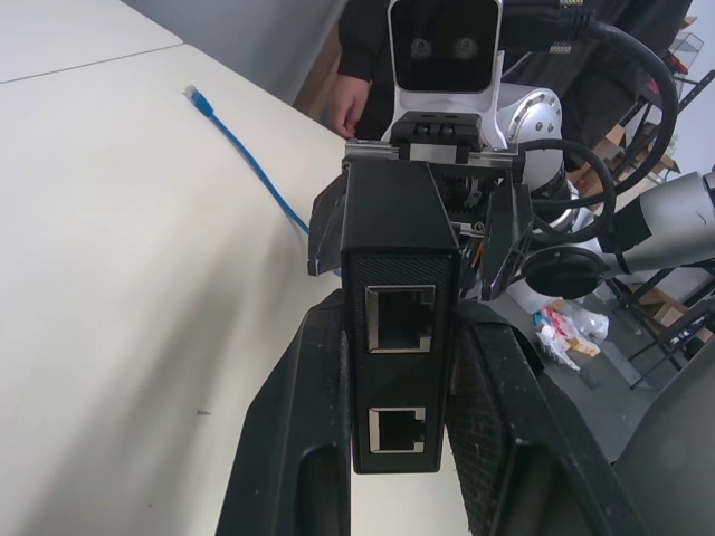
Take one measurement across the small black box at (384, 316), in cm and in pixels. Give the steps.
Real size: about 1.9 cm
Endpoints: (345, 316), (450, 316)
Size in pixels = 450 - 345 = 105 px
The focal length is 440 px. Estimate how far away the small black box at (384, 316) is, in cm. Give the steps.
Depth = focal length * real size / size in pixels = 440 * 1.9 / 105 = 8.0 cm
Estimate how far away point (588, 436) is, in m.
0.061
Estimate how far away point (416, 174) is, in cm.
10.1
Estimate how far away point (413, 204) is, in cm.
8.7
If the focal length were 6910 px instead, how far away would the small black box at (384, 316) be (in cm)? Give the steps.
Depth = focal length * real size / size in pixels = 6910 * 1.9 / 105 = 125.0 cm
